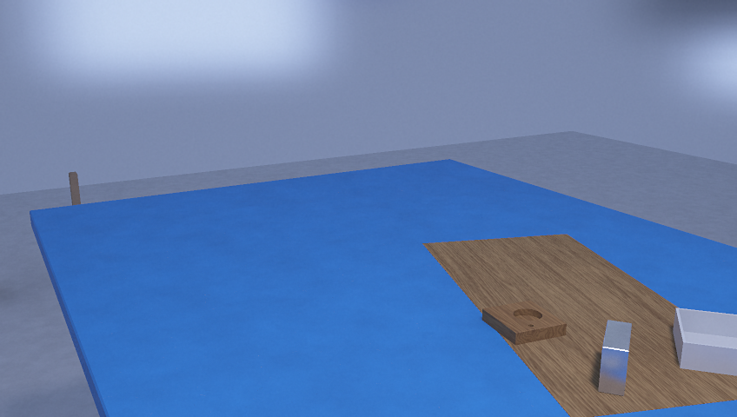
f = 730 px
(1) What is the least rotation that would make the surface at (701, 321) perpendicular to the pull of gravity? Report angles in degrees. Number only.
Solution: 90
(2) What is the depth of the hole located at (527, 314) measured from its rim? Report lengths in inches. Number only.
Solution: 0.3
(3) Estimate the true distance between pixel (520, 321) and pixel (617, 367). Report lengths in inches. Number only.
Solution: 5.4
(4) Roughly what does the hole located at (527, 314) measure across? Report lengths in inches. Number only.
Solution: 1.2
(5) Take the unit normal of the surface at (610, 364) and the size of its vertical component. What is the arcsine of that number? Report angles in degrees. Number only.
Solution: 0
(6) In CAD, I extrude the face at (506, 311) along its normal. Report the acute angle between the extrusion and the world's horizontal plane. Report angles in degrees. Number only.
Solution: 90
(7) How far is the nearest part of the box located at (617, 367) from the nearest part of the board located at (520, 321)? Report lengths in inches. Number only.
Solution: 2.5
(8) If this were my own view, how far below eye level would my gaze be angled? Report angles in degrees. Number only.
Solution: 16
